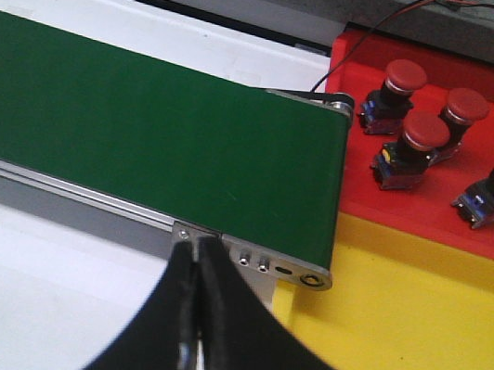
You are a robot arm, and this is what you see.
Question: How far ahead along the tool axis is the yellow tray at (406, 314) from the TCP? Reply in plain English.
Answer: About 199 mm, forward only.

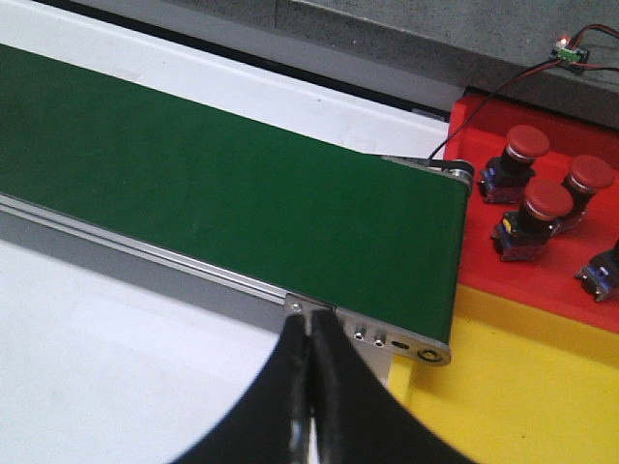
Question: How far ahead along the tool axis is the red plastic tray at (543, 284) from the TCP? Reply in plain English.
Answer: About 282 mm, forward only.

